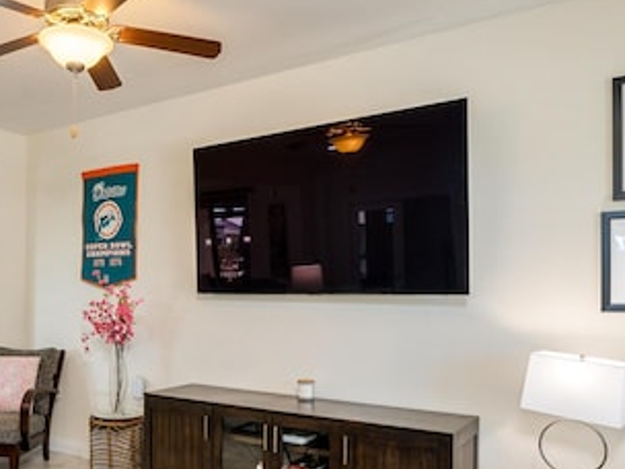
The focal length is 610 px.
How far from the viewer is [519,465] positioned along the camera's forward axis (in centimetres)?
316

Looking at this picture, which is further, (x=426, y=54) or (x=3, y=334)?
(x=3, y=334)

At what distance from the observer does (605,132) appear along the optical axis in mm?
3141

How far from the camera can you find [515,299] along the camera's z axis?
10.6 feet

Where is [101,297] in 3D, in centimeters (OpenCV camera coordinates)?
(-161, 47, 445)

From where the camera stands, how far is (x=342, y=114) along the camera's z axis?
3740 millimetres

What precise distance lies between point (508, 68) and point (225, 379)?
92.9 inches

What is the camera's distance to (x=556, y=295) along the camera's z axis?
3167 mm

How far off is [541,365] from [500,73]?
146cm

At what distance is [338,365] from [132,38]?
82.7 inches

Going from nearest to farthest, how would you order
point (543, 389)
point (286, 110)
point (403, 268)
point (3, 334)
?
point (543, 389) < point (403, 268) < point (286, 110) < point (3, 334)

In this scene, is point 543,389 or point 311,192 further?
point 311,192

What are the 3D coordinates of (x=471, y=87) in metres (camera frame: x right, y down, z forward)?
(0.76, -0.73, 3.43)

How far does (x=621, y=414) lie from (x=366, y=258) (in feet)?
4.33

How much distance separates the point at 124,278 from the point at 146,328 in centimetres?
41

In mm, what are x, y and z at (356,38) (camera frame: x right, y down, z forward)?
(201, -1038, 3526)

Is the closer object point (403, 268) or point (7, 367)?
point (403, 268)

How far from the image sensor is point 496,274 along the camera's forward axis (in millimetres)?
3295

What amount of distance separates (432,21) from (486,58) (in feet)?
1.07

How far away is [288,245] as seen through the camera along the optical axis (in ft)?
12.0

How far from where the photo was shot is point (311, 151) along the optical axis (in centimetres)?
357

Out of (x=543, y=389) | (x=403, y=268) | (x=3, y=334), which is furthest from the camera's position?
(x=3, y=334)

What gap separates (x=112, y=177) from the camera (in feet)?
14.7
